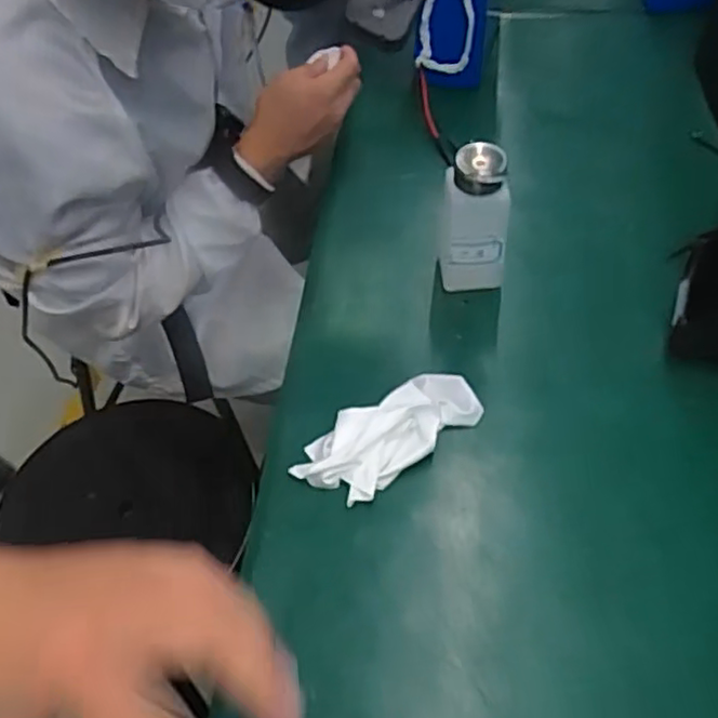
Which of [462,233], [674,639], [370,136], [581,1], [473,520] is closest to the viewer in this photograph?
[674,639]

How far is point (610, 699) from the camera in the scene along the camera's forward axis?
0.454 m

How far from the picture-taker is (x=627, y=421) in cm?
57.5

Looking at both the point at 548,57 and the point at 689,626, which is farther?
the point at 548,57

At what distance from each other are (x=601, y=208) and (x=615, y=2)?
37.3 cm

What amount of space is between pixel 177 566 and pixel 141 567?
0.016 meters

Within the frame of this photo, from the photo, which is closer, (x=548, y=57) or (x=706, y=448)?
(x=706, y=448)

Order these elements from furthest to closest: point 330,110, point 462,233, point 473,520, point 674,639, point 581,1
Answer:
point 581,1
point 330,110
point 462,233
point 473,520
point 674,639

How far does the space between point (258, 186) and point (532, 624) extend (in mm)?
475

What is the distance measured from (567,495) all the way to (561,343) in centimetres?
13.9

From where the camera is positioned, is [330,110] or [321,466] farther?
[330,110]

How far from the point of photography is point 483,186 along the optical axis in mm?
552

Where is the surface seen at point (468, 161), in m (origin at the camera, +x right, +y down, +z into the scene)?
(0.085, -0.153, 0.551)

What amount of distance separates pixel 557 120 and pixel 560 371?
322 millimetres

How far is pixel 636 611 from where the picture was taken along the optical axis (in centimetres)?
48.8

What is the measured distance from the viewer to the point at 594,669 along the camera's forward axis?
0.467 metres

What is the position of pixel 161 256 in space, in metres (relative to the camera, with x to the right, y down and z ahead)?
(-0.190, -0.098, 0.682)

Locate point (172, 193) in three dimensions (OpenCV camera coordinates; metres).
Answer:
(-0.184, -0.164, 0.699)

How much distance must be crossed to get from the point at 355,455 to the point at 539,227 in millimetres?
314

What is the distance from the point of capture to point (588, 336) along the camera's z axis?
0.619 metres

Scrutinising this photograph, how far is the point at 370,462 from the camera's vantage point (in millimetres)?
526

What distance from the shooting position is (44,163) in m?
0.548

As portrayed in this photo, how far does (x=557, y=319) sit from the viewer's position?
2.083 feet
